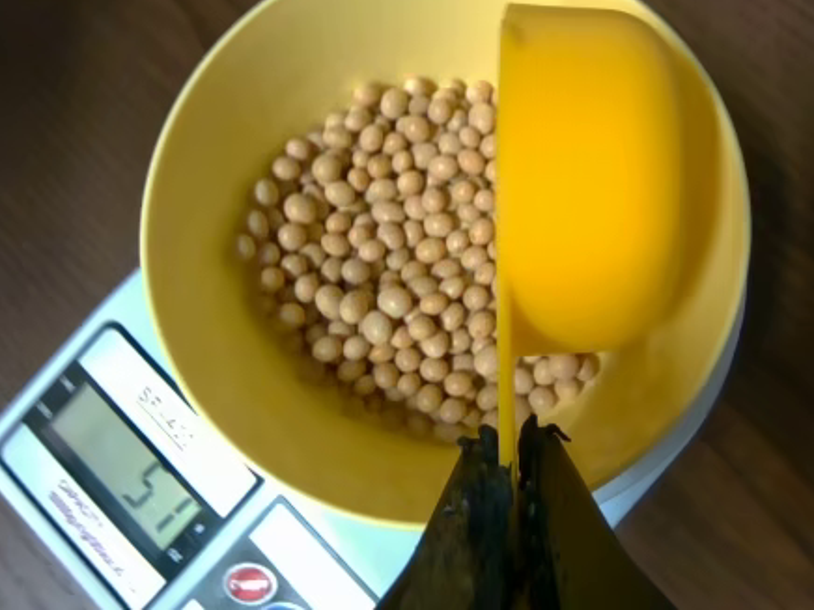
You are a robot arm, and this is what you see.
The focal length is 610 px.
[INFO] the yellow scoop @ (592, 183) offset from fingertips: 15 mm to the right, 45 mm up, 18 mm forward
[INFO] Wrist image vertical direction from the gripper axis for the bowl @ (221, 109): Up
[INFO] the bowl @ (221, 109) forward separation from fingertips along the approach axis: 60 mm
